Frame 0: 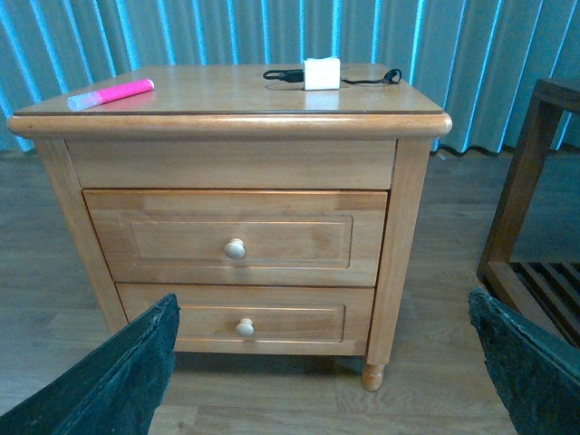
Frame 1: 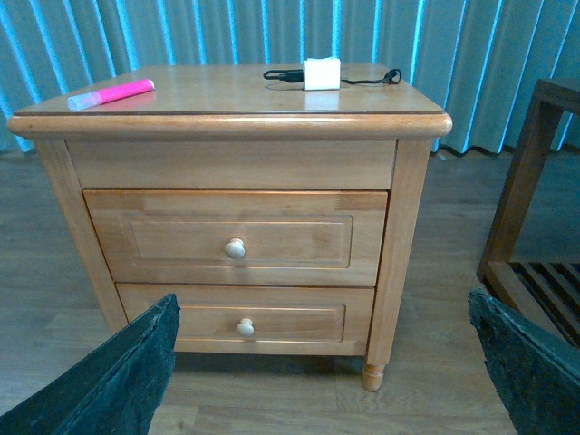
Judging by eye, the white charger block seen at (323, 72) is 46.0cm from the camera.
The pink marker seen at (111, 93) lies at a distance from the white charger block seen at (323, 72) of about 26.1cm.
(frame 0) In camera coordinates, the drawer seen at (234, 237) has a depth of 46.7cm.
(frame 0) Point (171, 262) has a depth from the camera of 49.4cm.
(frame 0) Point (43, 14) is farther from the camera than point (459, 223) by 31.0cm.
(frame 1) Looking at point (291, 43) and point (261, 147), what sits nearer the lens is point (261, 147).
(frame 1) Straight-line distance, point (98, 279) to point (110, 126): 24.4cm.
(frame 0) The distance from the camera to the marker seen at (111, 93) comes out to 43.0cm.
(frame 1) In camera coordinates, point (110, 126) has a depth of 37.9cm.
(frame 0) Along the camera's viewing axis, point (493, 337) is 9.0cm out.
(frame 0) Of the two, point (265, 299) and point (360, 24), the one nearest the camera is point (265, 299).
